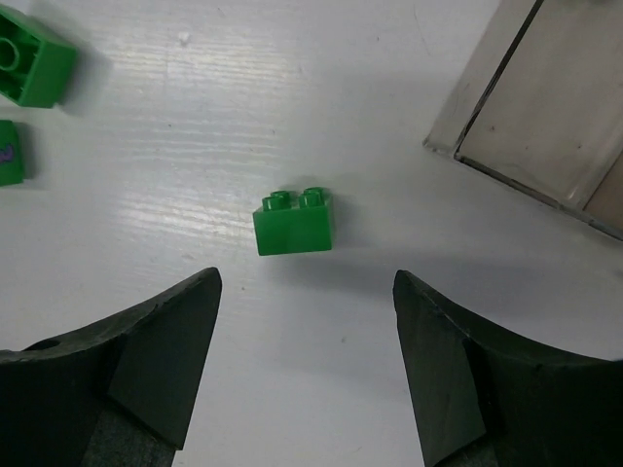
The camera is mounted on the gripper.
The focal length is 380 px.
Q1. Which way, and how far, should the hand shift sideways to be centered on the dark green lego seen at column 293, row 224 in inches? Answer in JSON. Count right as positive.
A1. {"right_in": -0.2}

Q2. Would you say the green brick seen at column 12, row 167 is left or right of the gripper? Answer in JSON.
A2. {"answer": "left"}

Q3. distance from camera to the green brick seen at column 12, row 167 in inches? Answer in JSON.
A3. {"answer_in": 7.4}

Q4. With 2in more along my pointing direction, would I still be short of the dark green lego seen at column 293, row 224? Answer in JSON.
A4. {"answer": false}

